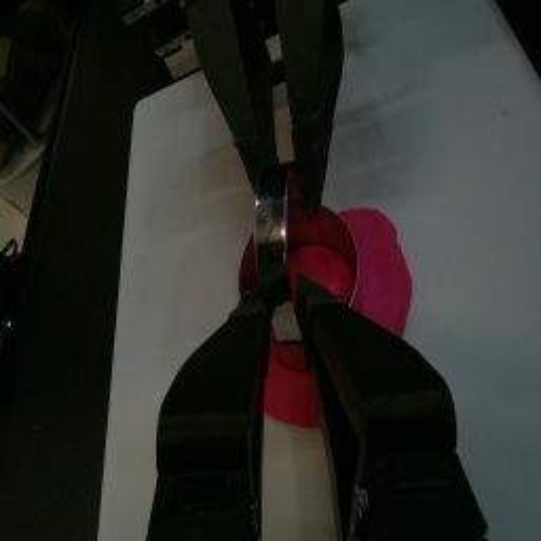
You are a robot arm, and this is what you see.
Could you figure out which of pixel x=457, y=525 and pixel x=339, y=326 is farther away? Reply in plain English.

Pixel x=339, y=326 is more distant.

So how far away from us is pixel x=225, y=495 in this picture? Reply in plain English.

Around 6.8 centimetres.

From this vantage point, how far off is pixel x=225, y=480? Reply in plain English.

About 6.9 centimetres from the camera.

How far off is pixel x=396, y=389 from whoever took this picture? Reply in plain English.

It's roughly 7.4 centimetres from the lens.

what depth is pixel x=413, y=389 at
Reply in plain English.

I'd say 7.3 centimetres.

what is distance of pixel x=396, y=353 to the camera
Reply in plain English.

About 8.6 centimetres from the camera.

